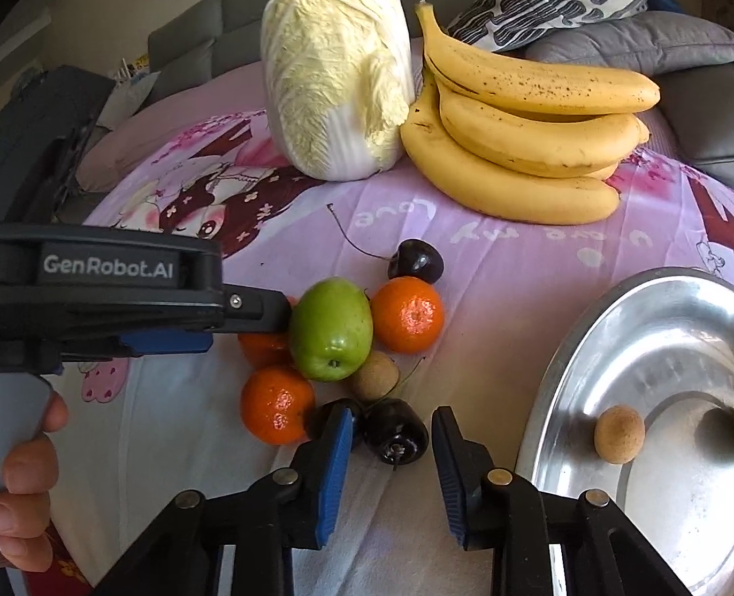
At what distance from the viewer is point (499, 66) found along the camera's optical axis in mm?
159

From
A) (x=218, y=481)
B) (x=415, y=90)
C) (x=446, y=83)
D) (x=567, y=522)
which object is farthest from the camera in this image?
(x=415, y=90)

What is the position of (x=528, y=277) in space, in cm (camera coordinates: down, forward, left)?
(-1.3, 17.3, -9.3)

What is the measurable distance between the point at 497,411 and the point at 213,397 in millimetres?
153

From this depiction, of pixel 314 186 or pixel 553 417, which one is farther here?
pixel 314 186

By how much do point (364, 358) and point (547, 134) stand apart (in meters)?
0.177

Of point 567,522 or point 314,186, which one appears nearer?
point 567,522

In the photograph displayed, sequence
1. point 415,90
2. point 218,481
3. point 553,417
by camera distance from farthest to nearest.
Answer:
point 415,90 → point 218,481 → point 553,417

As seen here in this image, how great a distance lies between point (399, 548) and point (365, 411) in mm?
64

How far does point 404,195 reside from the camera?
232 mm

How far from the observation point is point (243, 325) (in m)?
0.126

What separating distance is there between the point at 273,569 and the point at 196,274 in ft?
0.243

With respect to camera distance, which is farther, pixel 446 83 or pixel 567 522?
pixel 446 83

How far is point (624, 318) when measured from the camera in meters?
0.123

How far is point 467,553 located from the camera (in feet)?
0.325

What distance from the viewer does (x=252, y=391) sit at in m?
0.135

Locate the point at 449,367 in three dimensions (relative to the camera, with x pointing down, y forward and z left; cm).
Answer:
(3.4, 15.3, -4.0)

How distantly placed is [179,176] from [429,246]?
0.342m

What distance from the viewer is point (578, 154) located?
164 millimetres

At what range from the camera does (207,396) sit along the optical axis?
0.555ft

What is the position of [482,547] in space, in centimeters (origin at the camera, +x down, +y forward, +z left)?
(6.1, 6.0, -2.8)

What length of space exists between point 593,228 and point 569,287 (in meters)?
0.067

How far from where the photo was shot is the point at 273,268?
21.8 cm
